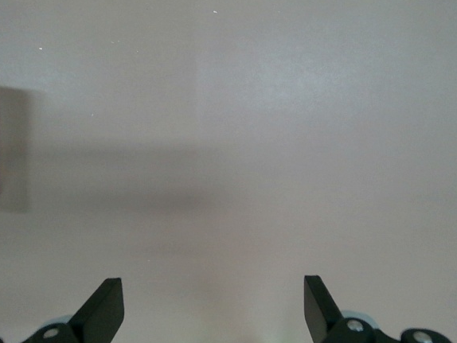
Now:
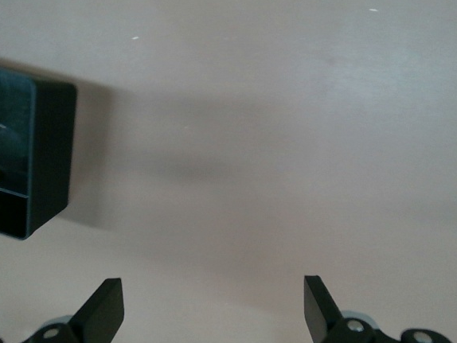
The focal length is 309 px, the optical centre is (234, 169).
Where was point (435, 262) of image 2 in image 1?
[299, 194]
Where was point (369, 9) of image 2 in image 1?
[211, 12]
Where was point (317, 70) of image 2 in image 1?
[183, 59]
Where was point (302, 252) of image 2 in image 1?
[200, 204]
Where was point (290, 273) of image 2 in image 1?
[194, 223]
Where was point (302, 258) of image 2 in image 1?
[201, 209]
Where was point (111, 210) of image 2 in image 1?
[38, 195]
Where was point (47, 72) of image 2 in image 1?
out of view
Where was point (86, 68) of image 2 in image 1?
[2, 77]
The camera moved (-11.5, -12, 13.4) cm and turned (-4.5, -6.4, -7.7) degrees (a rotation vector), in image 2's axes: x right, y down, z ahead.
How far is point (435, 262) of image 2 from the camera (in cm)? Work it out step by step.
Same point in image 1: (299, 194)
Lens distortion: small
Corrected for the turn = (299, 194) rotated by (4.5, 6.4, 7.7) degrees = (333, 181)
Parallax in x = 333 − 435 = -102 px
Pixels from centre = 333 − 234 = 99 px
Depth = (focal length × move right − pixels from centre × move ahead) / parallax = (309 × (-11.5) − 99 × 13.4) / (-102) = (-3553.5 − 1326.6) / (-102) = -4880.1 / (-102) = 47.8 cm
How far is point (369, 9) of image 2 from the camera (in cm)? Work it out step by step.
Same point in image 1: (211, 12)
Lens distortion: small
Corrected for the turn = (211, 12) rotated by (4.5, 6.4, 7.7) degrees = (269, -20)
Parallax in x = 269 − 369 = -100 px
Pixels from centre = 269 − 234 = 35 px
Depth = (focal length × move right − pixels from centre × move ahead) / parallax = (309 × (-11.5) − 35 × 13.4) / (-100) = (-3553.5 − 469) / (-100) = -4022.5 / (-100) = 40.2 cm
